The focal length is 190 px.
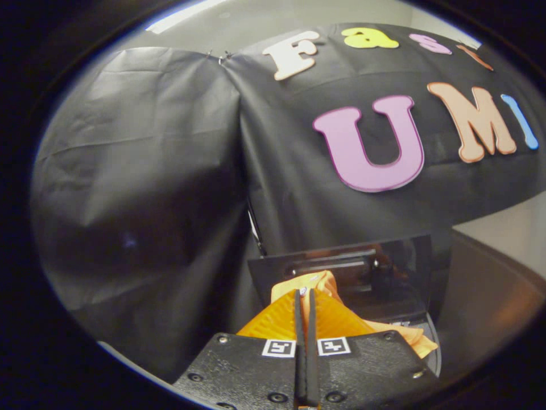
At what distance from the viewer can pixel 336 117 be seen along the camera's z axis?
0.454 metres

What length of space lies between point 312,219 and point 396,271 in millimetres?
313

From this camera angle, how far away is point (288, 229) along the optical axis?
0.524m

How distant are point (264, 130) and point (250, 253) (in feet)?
1.386

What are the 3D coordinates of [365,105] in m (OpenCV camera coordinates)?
(0.240, -0.329, 0.405)

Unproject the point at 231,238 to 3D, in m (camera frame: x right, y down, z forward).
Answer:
(-0.110, 0.097, 0.465)

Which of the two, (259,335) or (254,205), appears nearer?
(259,335)

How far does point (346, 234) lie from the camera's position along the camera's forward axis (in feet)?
1.617

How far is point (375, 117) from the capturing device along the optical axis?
40.0cm

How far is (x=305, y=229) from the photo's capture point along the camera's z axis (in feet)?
1.746

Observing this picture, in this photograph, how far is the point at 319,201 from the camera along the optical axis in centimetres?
51.7

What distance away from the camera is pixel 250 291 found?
46.2cm

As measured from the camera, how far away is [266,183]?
51.9cm

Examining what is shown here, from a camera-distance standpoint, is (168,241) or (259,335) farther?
(168,241)

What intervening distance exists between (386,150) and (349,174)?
13.0cm

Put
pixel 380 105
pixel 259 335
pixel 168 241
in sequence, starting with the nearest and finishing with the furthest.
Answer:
1. pixel 259 335
2. pixel 168 241
3. pixel 380 105

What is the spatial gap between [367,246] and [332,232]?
0.257m
